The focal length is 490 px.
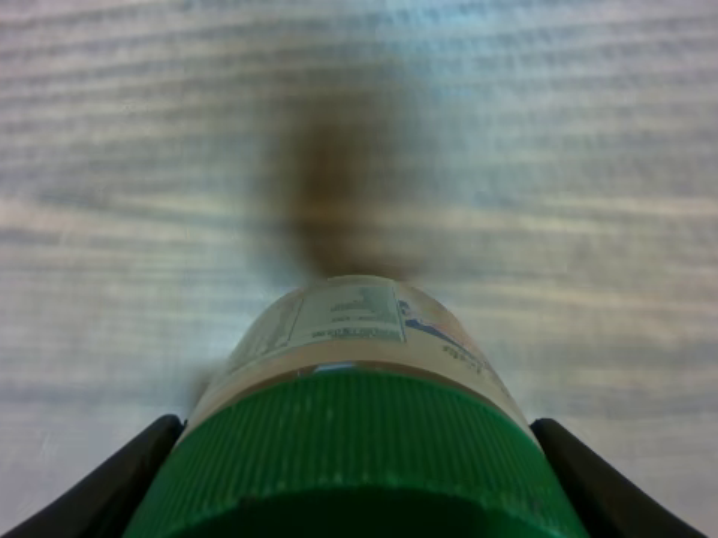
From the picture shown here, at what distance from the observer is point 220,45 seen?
14.4cm

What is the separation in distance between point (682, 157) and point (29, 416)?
0.831ft

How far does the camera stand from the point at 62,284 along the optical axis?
0.556ft

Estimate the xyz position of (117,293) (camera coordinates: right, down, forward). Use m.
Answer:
(-0.084, 0.009, 0.171)

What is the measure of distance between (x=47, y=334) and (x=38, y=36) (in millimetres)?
99

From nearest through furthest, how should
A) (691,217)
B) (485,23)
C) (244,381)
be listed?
(244,381) < (485,23) < (691,217)

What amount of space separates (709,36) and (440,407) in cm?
15.0

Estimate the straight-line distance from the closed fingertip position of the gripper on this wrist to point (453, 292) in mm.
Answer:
87

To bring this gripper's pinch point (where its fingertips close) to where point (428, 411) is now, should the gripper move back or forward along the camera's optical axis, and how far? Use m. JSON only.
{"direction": "back", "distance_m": 0.026}

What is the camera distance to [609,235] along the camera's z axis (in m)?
0.164

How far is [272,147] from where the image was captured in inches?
6.05

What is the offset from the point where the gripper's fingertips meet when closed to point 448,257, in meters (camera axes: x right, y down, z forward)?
(0.029, -0.038, 0.072)

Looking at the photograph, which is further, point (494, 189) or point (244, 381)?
point (494, 189)

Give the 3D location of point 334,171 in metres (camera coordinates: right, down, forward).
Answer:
(-0.008, -0.032, 0.156)

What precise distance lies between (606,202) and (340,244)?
9.1 centimetres

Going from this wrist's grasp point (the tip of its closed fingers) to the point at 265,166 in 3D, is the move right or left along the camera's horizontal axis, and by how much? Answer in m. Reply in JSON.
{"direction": "left", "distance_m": 0.032}

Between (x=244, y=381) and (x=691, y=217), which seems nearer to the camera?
(x=244, y=381)

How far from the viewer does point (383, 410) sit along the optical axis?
6.8 cm

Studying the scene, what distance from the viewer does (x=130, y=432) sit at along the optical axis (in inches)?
7.52

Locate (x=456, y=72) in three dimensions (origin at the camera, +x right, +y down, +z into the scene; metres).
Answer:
(0.030, -0.060, 0.146)

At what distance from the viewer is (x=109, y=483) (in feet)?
0.223

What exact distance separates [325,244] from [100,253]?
0.250 feet

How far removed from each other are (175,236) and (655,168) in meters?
0.161

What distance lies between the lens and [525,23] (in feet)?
0.465

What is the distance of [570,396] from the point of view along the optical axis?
0.613 ft

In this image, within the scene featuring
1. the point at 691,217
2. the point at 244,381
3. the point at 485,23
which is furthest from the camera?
the point at 691,217
